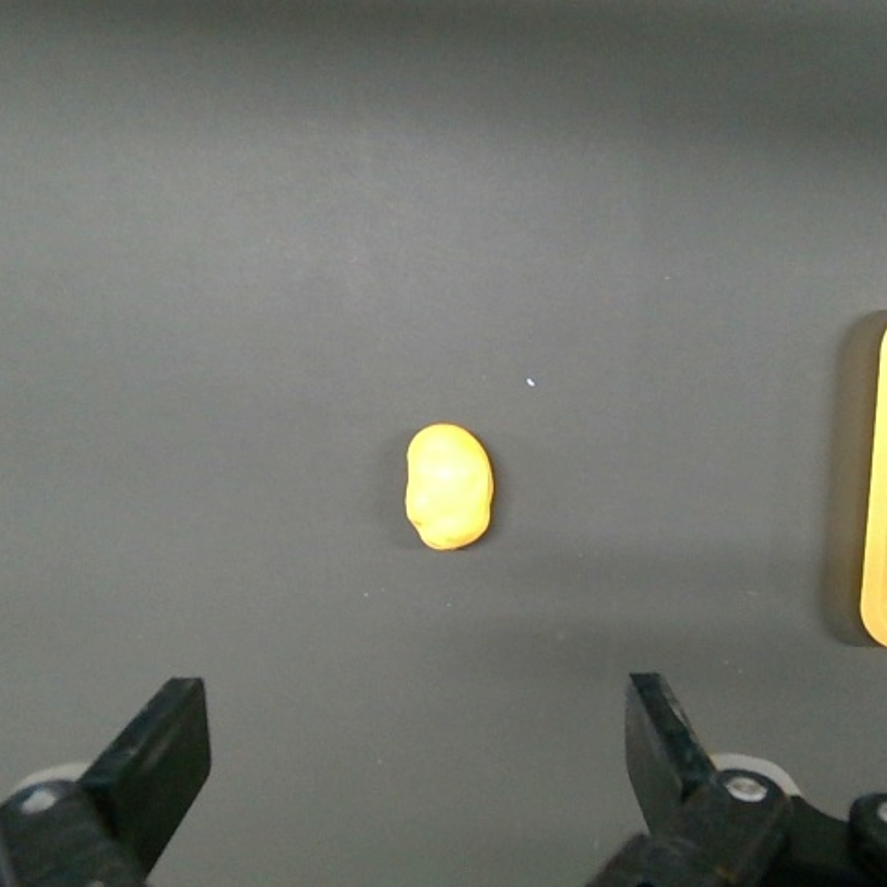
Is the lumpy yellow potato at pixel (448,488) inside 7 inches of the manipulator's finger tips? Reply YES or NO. NO
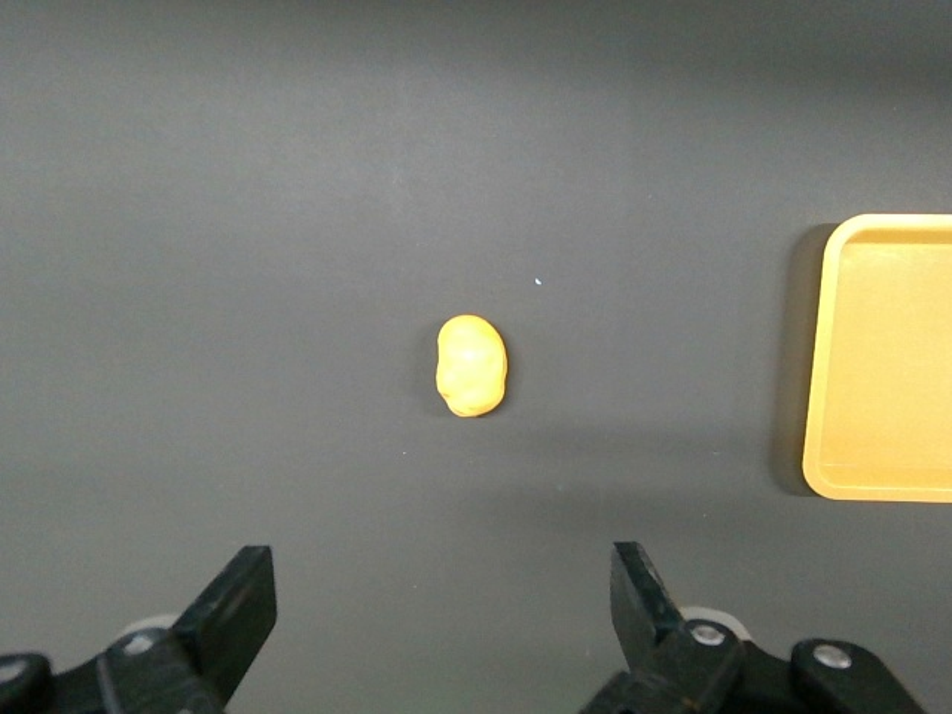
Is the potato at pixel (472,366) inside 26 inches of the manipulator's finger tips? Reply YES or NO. YES
